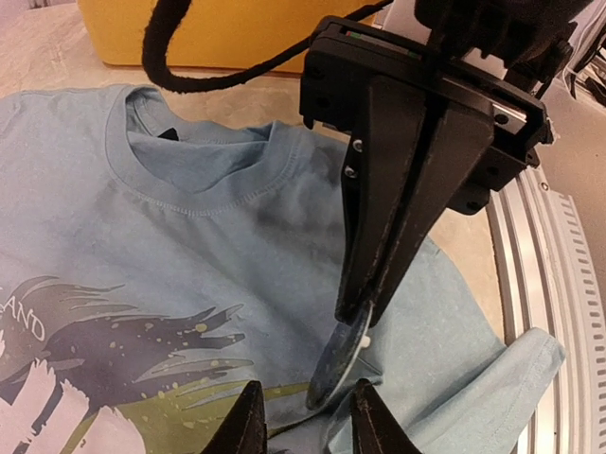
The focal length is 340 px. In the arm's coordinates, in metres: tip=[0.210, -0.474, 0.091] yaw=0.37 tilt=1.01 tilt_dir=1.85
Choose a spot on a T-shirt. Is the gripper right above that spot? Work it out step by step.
T-shirt: at (171, 246)
Going straight down, the gripper lands at: (289, 400)
Offset right in the picture ≈ -0.071 m
Offset up in the picture ≈ 0.088 m
Picture right, in the arm's axes = (cos(yaw), sin(yaw)) = (cos(0.37), sin(0.37)) = (0.932, 0.362)
Picture up, in the arm's axes = (-sin(yaw), cos(yaw)) = (-0.362, 0.932)
Move = offset right × picture right + offset up × picture up = -0.071 × (0.932, 0.362) + 0.088 × (-0.362, 0.932) = (-0.098, 0.056) m
Target = tip + move = (0.210, -0.474) + (-0.098, 0.056) = (0.112, -0.418) m
Distance to move = √((-0.098)² + 0.056²) = 0.113 m
Lined up (within 0.02 m)? 0.113 ≥ 0.02, so no
